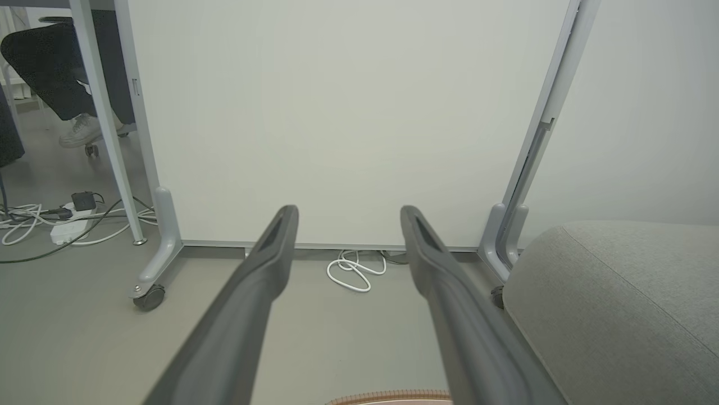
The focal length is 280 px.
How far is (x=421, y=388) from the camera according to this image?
0.545 meters

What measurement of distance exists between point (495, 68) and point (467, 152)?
0.213m

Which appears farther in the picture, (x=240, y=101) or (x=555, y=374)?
(x=240, y=101)

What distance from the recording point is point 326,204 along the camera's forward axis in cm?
76.6

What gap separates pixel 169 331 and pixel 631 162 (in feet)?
4.315

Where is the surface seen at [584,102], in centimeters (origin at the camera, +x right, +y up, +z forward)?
(58.7, 24.4, 69.2)

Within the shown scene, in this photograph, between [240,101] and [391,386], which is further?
[240,101]

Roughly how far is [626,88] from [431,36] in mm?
546

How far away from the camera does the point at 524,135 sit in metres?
0.727

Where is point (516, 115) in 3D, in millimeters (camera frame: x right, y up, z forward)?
(407, 207, 702)

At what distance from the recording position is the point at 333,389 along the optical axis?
0.529m

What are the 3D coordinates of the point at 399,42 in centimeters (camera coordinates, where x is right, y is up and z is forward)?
(8.8, 34.1, 60.4)

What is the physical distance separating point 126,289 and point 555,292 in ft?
3.228

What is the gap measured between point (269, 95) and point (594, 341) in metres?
0.756

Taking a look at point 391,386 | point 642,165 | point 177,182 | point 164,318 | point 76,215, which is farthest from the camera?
point 76,215

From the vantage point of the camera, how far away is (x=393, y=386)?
0.543 meters

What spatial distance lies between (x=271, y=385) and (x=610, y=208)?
1082mm

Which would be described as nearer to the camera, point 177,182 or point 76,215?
point 177,182

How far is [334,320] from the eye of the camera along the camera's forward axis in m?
0.675

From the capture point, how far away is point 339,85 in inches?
24.93

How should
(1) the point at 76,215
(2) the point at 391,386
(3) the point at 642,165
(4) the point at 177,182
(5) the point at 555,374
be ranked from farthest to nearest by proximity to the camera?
(1) the point at 76,215 > (3) the point at 642,165 > (4) the point at 177,182 > (2) the point at 391,386 > (5) the point at 555,374

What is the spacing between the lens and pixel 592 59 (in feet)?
2.119

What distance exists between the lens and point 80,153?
58.55 inches
